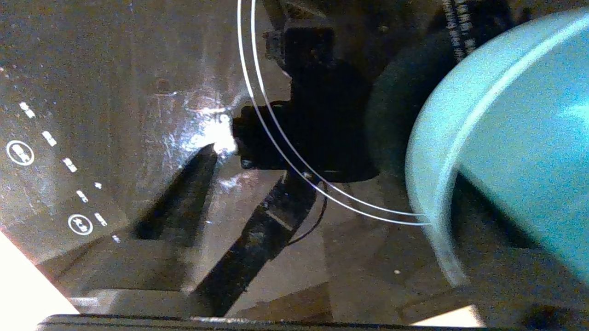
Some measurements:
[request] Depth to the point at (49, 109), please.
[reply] It's about 13.3 centimetres away.
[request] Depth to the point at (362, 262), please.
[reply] It's about 17.5 centimetres away.
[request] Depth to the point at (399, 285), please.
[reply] It's about 18.3 centimetres away.
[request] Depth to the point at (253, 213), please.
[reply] It's about 15.7 centimetres away.
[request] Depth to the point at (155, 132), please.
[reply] It's about 13.9 centimetres away.
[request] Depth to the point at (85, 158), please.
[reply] It's about 14.3 centimetres away.
